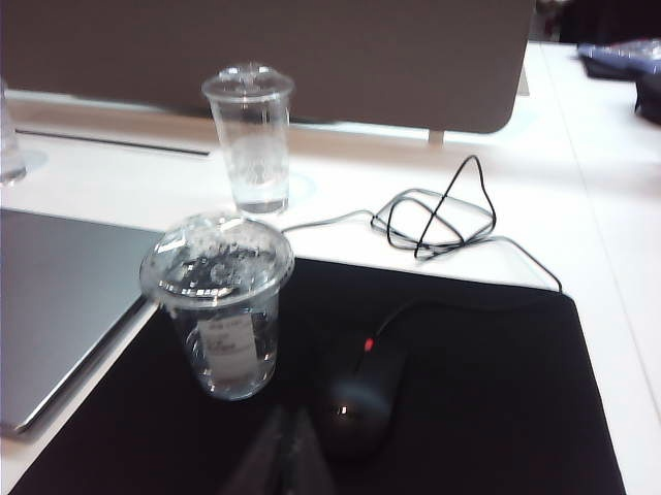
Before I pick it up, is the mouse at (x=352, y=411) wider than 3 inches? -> no
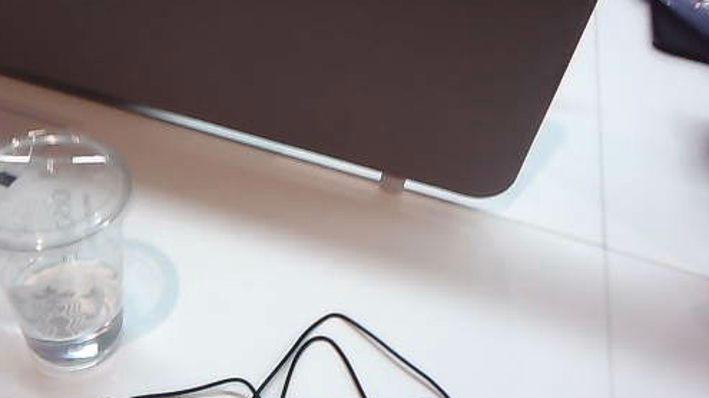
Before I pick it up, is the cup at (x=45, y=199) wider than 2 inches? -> yes
